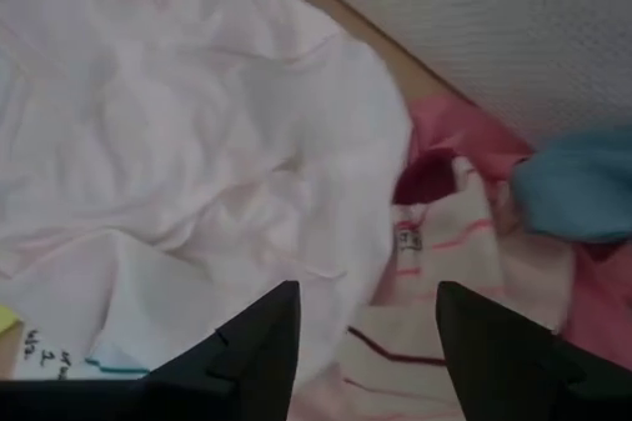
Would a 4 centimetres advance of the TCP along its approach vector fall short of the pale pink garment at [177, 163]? yes
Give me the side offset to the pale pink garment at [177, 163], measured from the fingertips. left by 8.1 centimetres
